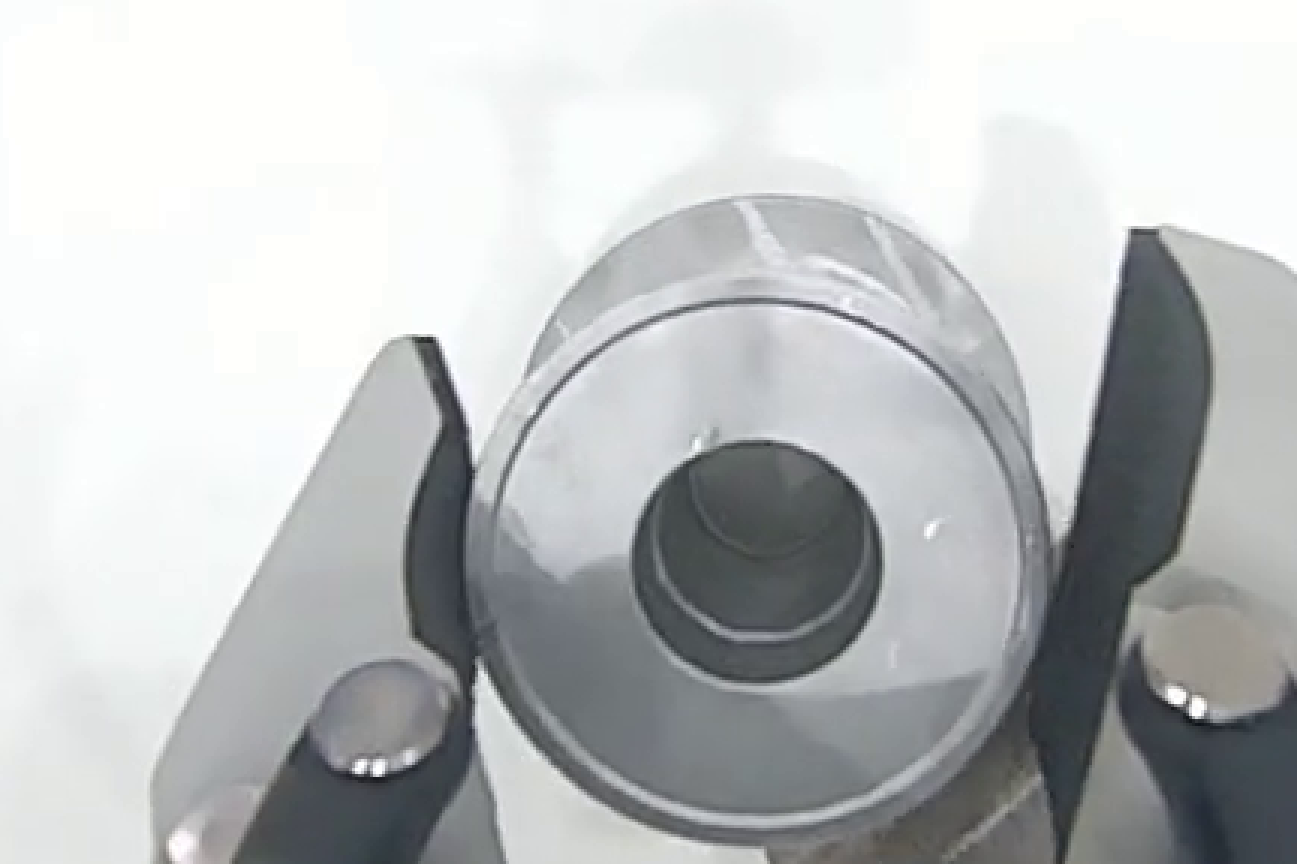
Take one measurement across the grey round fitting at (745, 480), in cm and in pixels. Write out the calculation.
Real span ≈ 5.2 cm
Edge pixels: (696, 206), (810, 834)
Span in the image = √((810 − 696)² + (834 − 206)²) = 638 px
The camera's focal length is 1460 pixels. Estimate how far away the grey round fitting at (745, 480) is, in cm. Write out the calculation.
Depth = focal length × real span ÷ span in the image = 1460 × 5.2 ÷ 638 = 11.9 cm
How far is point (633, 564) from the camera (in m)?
0.116
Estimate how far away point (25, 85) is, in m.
0.174
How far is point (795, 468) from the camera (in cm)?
12.1
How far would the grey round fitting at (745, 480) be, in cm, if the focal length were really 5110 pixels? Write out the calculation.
Depth = focal length × real span ÷ span in the image = 5110 × 5.2 ÷ 638 = 41.6 cm
